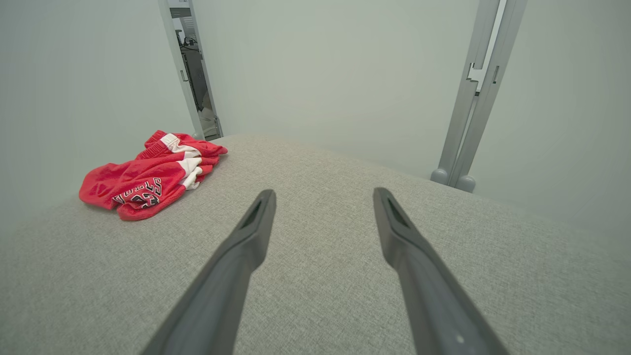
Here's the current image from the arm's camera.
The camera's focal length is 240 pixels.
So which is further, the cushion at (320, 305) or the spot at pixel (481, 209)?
the spot at pixel (481, 209)

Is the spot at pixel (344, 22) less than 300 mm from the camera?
no

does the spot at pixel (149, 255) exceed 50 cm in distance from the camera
no

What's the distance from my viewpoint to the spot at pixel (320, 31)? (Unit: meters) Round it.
0.68 m

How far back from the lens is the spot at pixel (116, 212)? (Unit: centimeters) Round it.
32 cm

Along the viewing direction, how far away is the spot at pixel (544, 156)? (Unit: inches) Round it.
20 in

